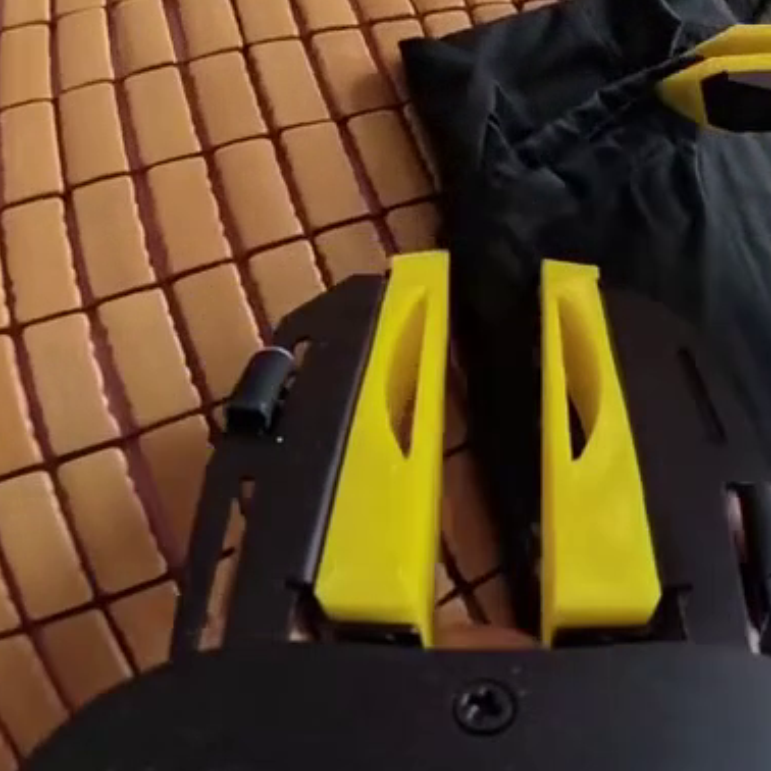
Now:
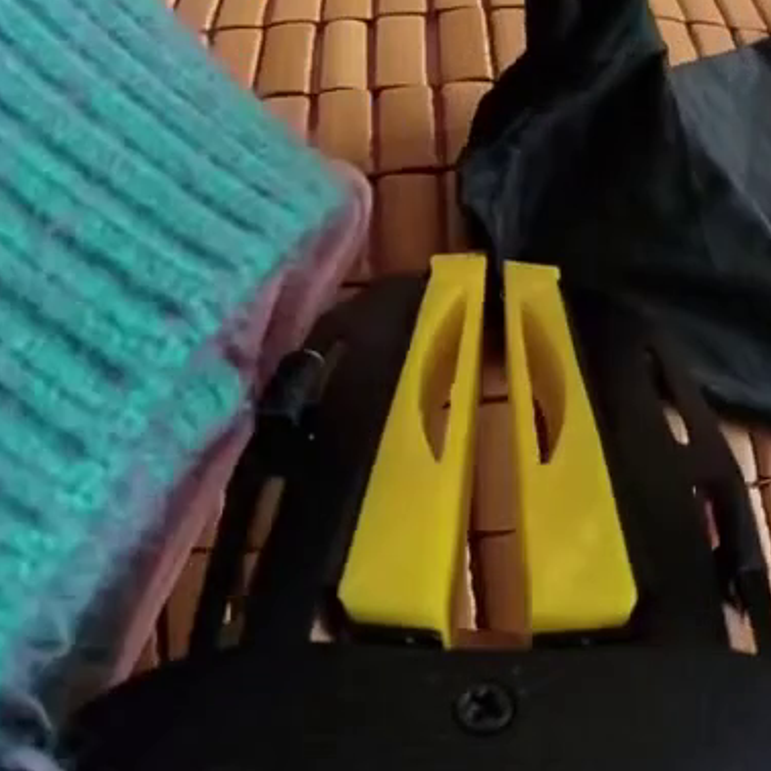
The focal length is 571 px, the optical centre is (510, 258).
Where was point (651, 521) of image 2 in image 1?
on the gripper
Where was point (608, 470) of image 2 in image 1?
moved
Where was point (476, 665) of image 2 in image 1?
on the gripper
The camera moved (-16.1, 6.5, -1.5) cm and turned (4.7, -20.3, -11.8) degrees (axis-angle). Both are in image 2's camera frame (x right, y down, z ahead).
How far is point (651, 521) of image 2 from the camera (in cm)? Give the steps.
In image 1: it moves with the camera, so can't triangulate
Estimated depth: about 7.0 cm
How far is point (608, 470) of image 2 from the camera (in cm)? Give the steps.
In image 1: it moved, so can't triangulate
Estimated depth: about 7.7 cm
